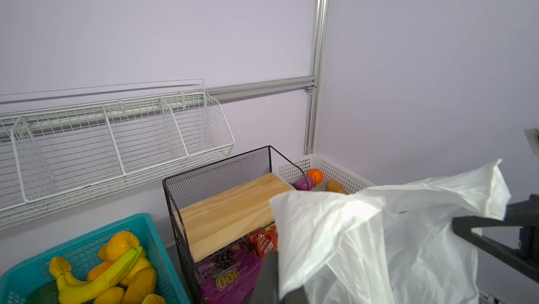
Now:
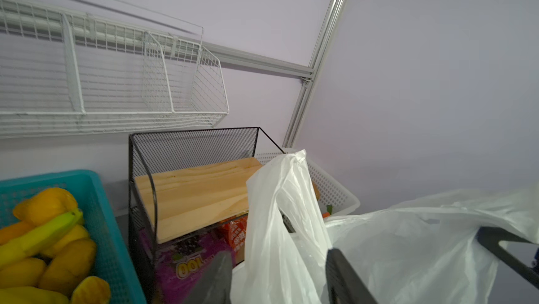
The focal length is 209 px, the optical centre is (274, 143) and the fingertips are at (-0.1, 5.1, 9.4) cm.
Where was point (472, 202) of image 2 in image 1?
[435, 183]
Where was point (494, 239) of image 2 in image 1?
[465, 226]
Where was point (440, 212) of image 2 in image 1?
[406, 189]
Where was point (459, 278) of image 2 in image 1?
[447, 266]
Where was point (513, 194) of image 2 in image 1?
[472, 172]
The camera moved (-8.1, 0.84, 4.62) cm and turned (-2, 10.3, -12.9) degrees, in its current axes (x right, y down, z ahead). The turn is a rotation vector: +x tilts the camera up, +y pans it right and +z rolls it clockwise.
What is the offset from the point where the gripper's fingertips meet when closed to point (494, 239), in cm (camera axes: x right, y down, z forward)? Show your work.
In image 1: (465, 226)
Lens distortion: small
Without the rotation = (465, 226) rotated by (2, -10.3, 12.9) degrees = (385, 239)
Shift in x = 385 - 494 = -109 px
Pixels from centre = 385 - 274 = 111 px
Depth = (focal length * move right - pixels from centre * move ahead) / shift = (209 * (-8.1) - 111 * 4.62) / (-109) = (-1692.9 - 512.82) / (-109) = -2205.72 / (-109) = 20.2 cm
Right of the camera ≈ 21.3 cm
Down from the camera ≈ 8.6 cm
Offset = (right, down, depth) - fingertips = (21.3, 8.6, 20.2) - (-0.1, 5.1, 9.4) = (21.4, 3.5, 10.8) cm
Between the fingers? no
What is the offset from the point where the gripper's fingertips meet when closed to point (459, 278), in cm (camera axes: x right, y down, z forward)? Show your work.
In image 1: (447, 266)
Lens distortion: small
Without the rotation = (447, 266) rotated by (2, -10.3, 12.9) degrees = (363, 271)
Shift in x = 363 - 459 = -96 px
Pixels from centre = 363 - 274 = 89 px
Depth = (focal length * move right - pixels from centre * move ahead) / shift = (209 * (-8.1) - 89 * 4.62) / (-96) = (-1692.9 - 411.18) / (-96) = -2104.08 / (-96) = 21.9 cm
Right of the camera ≈ 19.4 cm
Down from the camera ≈ 13.2 cm
Offset = (right, down, depth) - fingertips = (19.4, 13.2, 21.9) - (-0.1, 5.1, 9.4) = (19.5, 8.1, 12.5) cm
Between the fingers? no
